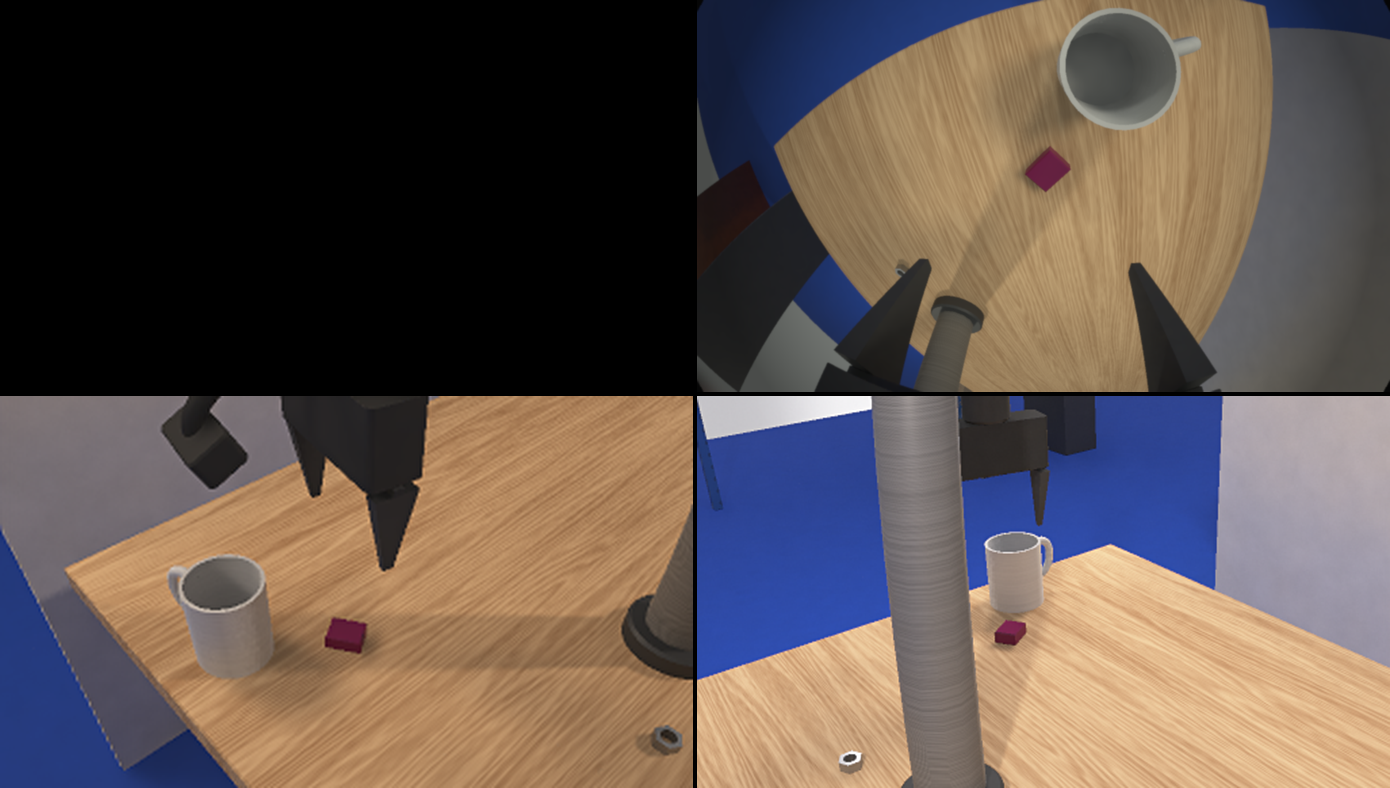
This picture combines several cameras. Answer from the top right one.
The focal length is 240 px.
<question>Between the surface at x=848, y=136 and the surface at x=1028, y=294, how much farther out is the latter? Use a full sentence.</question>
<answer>The depth of the surface at x=1028, y=294 exceeds that of the surface at x=848, y=136 by 10.9 cm.</answer>
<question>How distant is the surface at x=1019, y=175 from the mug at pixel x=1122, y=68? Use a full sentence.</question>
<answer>The straight-line distance between the mug at pixel x=1122, y=68 and the surface at x=1019, y=175 is 13.8 cm.</answer>
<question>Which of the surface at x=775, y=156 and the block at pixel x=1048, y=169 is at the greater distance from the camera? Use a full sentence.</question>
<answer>Of the surface at x=775, y=156 and the block at pixel x=1048, y=169, the camera is farther from the surface at x=775, y=156.</answer>
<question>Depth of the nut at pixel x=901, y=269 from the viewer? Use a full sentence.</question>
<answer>The nut at pixel x=901, y=269 sits 30.5 cm from the camera.</answer>
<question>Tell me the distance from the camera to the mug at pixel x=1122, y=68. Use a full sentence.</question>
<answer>Seen from the camera, the mug at pixel x=1122, y=68 lies at a depth of 17.9 cm.</answer>
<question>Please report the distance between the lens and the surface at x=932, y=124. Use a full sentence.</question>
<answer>The camera depth at the surface at x=932, y=124 is 21.3 cm.</answer>
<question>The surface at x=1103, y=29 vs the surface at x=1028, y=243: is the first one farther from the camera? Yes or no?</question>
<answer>no</answer>
